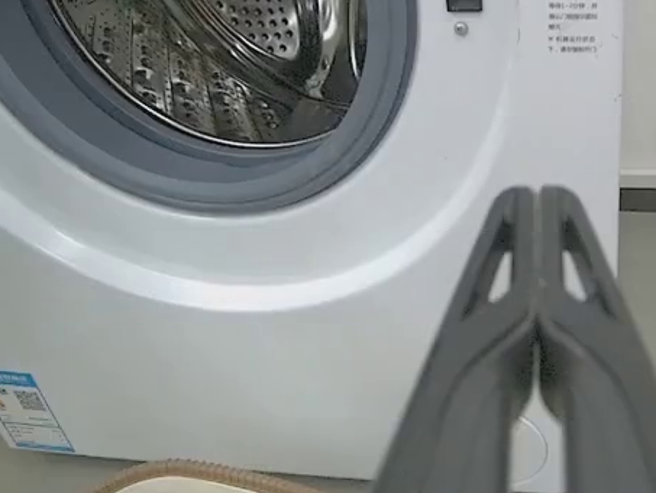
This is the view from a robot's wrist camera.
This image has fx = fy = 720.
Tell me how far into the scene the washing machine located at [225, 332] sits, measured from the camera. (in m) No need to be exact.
Around 0.64 metres.
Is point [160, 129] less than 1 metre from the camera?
Yes.
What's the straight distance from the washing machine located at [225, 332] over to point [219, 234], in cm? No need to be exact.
Around 9 centimetres.
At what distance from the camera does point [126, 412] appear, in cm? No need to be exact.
Around 75 centimetres.
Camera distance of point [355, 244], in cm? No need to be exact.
Around 56 centimetres.
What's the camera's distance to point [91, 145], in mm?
Around 596 millimetres.
